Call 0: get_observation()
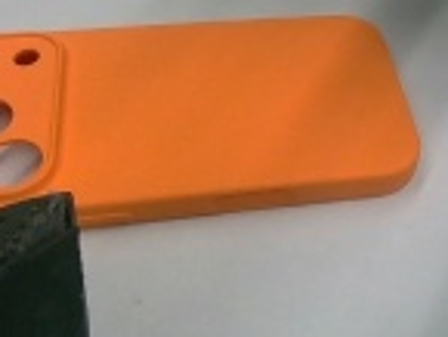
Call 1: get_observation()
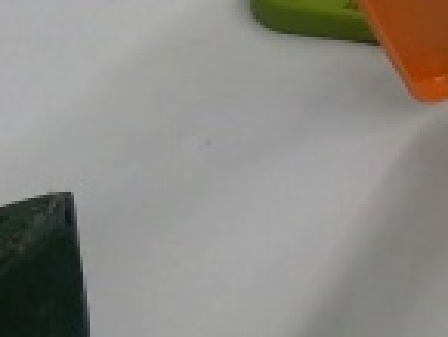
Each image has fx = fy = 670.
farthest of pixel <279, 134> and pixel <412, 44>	pixel <279, 134>
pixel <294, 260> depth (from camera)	21 cm
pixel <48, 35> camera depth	26 cm
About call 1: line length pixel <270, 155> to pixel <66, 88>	8 cm
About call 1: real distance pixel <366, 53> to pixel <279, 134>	5 cm
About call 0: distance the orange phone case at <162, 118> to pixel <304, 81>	5 cm
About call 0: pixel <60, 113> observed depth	21 cm
